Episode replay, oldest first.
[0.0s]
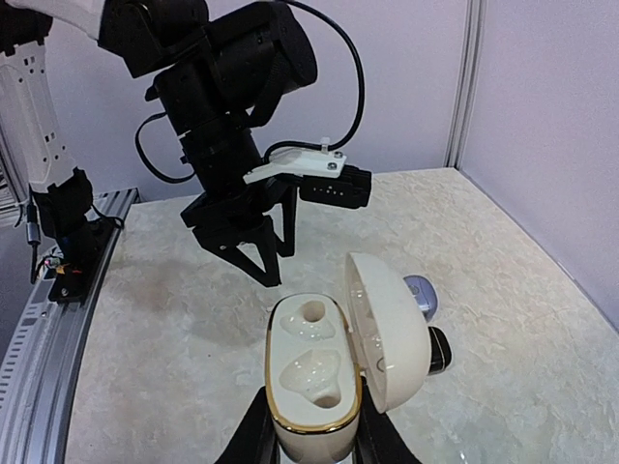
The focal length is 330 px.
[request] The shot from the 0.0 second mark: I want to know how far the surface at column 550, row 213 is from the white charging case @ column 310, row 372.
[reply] Around 0.58 m
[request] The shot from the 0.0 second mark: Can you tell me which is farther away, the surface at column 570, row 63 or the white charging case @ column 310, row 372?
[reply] The surface at column 570, row 63
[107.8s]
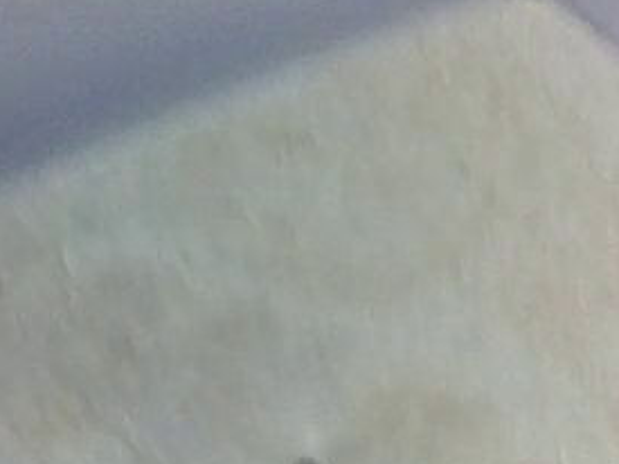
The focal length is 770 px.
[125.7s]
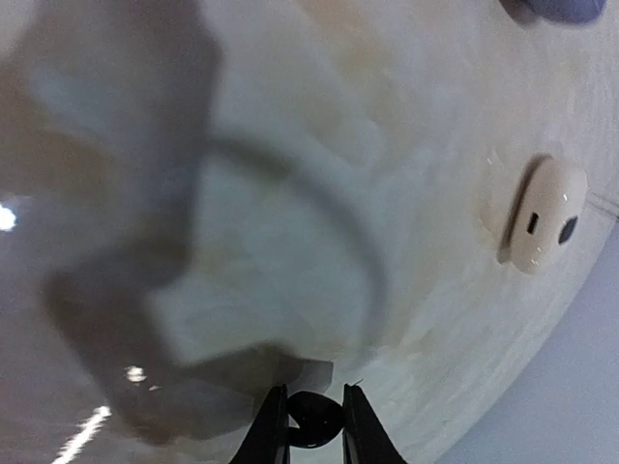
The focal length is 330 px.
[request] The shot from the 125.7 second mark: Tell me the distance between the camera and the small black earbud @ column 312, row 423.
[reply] Around 0.09 m
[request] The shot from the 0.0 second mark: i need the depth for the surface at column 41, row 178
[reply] Around 0.33 m
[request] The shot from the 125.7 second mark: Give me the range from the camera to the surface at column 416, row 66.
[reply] Around 0.07 m
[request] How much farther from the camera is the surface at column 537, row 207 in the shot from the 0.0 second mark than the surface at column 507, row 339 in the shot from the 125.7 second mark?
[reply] 0.29 m
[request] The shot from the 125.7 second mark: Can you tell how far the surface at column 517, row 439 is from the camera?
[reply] Around 0.36 m
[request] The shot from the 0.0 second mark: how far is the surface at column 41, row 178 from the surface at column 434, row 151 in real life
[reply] Around 0.77 m
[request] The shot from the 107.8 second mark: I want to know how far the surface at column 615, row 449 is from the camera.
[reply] Around 0.40 m
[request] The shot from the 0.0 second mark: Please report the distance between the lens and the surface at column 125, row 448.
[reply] Around 0.24 m
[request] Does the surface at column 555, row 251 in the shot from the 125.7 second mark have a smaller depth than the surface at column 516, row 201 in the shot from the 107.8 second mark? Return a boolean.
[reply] True
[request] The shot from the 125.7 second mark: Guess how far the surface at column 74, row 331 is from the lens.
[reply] Around 0.05 m
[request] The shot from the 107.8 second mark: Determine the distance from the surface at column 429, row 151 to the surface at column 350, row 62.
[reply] Around 0.12 m
